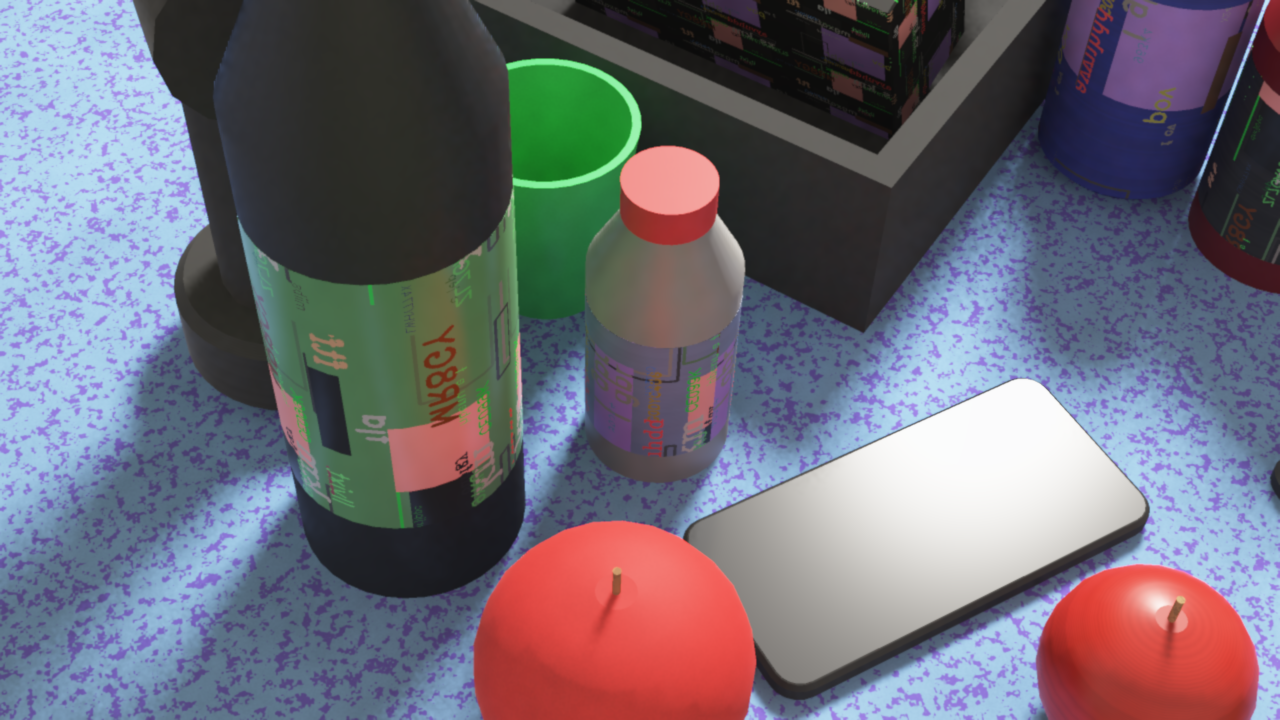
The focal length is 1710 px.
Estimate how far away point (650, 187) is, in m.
0.52
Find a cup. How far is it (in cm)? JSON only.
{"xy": [561, 144], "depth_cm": 64.0}
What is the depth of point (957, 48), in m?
0.75
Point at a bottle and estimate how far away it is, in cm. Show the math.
Location: (662, 321)
Opposite edges: (585, 314), (740, 314)
Span in pixels = 740 - 585 = 155 px
Physical span: about 5.0 cm
Depth = focal length * physical span / span in pixels = 1710 * 5.0 / 155 = 55.2 cm
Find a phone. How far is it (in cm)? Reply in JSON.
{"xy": [916, 533], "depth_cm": 57.2}
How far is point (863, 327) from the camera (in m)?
0.64
